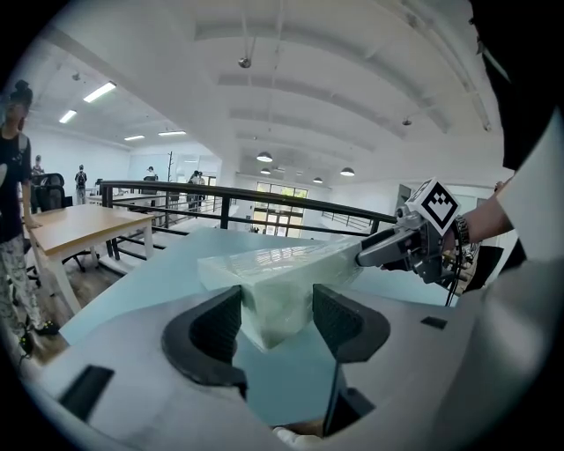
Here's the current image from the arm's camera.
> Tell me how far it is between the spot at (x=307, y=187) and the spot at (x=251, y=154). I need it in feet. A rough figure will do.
about 11 ft
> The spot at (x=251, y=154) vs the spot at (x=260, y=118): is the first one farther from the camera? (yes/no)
yes
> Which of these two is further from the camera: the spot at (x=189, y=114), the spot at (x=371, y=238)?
the spot at (x=189, y=114)
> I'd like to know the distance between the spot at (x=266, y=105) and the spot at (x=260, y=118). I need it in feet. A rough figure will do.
about 2 ft
